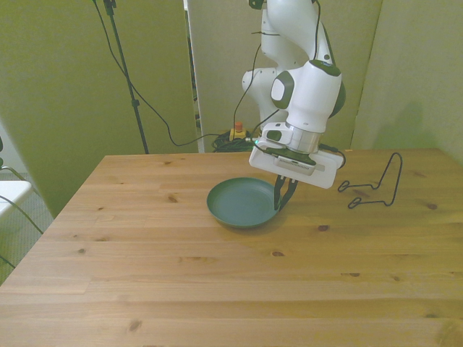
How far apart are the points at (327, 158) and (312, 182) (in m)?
0.065
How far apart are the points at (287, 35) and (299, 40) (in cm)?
3.1
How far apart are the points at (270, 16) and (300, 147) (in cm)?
35.6
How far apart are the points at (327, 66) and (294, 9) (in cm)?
21.8
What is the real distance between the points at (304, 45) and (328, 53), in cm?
6.9
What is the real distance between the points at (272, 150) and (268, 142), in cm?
2.6
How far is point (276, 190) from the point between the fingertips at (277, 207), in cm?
5.6
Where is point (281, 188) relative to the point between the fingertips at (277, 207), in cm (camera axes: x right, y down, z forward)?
0.3, -5.1, -3.6
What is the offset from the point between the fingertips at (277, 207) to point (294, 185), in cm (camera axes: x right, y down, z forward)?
3.3, -5.9, -4.8
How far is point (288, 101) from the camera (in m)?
0.599
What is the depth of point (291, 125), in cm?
59.6
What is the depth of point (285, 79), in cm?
60.6
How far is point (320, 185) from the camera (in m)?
0.637
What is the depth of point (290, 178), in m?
0.657
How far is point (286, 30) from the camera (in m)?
0.698
